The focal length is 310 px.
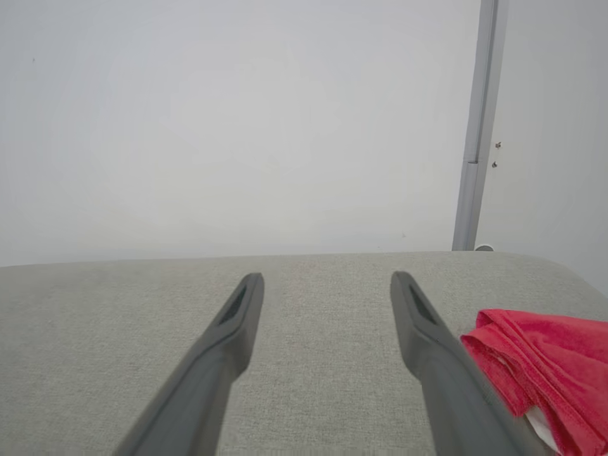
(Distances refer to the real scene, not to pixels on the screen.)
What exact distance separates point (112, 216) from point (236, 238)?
0.896ft

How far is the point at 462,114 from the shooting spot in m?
0.54

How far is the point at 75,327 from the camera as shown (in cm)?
37.5

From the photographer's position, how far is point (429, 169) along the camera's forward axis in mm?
579

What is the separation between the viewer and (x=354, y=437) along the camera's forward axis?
0.22m

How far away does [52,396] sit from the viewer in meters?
0.29

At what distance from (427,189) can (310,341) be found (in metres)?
0.41

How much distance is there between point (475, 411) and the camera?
2.46 inches

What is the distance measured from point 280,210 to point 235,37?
1.041 feet

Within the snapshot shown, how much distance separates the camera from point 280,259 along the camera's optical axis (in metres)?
0.47

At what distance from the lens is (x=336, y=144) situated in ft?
1.91

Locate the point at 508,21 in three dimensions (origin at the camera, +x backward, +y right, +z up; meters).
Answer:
(-0.486, 0.338, 0.342)

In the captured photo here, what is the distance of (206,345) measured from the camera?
0.251 ft

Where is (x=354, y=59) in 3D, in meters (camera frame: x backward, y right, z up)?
(-0.522, 0.085, 0.286)

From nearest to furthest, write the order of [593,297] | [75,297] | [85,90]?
[593,297] → [75,297] → [85,90]

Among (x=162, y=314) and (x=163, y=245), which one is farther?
(x=163, y=245)

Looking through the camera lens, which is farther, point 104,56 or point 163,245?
point 163,245

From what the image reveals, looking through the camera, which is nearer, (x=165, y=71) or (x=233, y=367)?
(x=233, y=367)

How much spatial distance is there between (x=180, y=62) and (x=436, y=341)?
61.9cm

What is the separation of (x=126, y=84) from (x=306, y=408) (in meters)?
0.61

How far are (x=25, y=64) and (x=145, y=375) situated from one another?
626mm

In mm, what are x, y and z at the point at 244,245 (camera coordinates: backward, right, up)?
(-689, -130, -38)

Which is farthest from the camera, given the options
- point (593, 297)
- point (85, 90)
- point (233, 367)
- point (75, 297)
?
point (85, 90)
